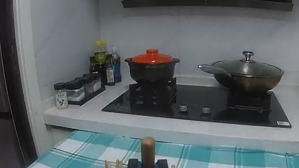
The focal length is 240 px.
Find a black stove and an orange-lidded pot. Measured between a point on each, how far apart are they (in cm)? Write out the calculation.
Black stove: pixel (197, 105), depth ≈ 98.8 cm
Orange-lidded pot: pixel (152, 67), depth ≈ 100.6 cm
Difference in the image plane ≈ 24.9 cm
Depth difference = 100.6 - 98.8 = 1.8 cm
Straight-line distance = sqrt(difference in the image plane^2 + depth difference^2) = sqrt(24.9^2 + 1.8^2) = 25.0 cm
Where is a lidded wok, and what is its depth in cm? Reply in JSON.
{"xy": [244, 72], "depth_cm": 85.6}
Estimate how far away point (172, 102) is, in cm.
103.2
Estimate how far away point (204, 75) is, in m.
1.291
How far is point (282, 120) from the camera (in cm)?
80.1
